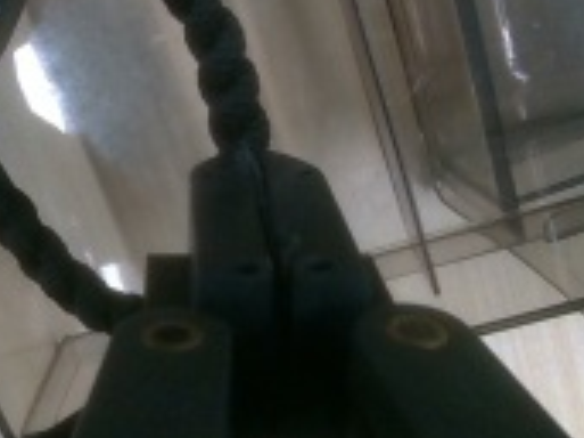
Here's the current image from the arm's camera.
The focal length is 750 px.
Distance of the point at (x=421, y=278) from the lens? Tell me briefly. 18.2 centimeters from the camera.
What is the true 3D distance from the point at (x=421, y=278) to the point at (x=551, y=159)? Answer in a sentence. It's about 3.9 centimeters.
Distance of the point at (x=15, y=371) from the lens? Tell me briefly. Depth: 16.8 centimeters.
